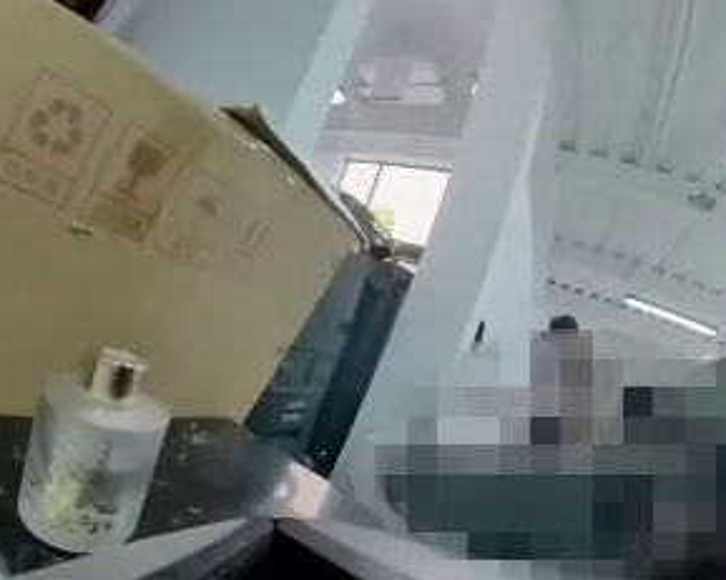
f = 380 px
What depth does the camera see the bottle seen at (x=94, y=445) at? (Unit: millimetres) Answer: 126 mm
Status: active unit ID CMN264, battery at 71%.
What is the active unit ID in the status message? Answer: The active unit ID is CMN264.
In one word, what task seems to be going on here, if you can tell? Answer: Unclear
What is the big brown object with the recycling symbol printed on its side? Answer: It is a cardboard box.
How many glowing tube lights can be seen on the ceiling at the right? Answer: There is one glowing tube light on the ceiling at the right.
